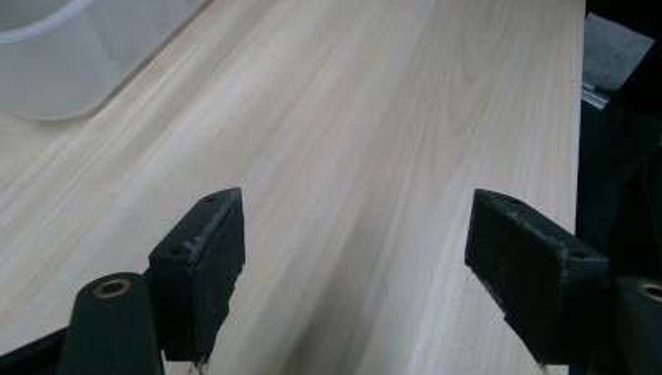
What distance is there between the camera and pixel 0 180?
0.451 ft

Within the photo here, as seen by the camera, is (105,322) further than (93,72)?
No

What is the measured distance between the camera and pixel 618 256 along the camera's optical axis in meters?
0.228

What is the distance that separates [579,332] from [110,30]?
0.172m

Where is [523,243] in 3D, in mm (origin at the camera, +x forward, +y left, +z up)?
(69, -37, -11)

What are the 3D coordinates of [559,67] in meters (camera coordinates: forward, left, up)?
(0.233, -0.147, 0.077)

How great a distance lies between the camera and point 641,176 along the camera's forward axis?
26.5 centimetres

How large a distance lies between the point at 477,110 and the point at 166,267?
7.31 inches

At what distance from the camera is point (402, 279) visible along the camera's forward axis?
14.6 centimetres

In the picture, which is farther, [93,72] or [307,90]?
[307,90]

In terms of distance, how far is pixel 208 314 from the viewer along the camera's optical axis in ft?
0.227

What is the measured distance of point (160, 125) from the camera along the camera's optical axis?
16.2 centimetres

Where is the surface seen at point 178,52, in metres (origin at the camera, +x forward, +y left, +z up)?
(0.184, 0.079, 0.070)

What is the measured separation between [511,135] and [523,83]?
4.5 centimetres

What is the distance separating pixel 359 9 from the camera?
0.227 m

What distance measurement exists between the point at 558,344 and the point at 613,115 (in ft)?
1.110

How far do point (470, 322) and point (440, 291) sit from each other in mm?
16

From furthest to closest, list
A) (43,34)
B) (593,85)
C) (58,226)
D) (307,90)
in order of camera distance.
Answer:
(593,85) → (307,90) → (58,226) → (43,34)

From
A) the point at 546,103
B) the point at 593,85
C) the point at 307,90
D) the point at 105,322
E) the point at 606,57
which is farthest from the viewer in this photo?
the point at 606,57

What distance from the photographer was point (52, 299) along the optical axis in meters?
0.121

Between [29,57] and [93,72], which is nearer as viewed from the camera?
[29,57]

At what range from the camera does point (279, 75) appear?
0.618ft
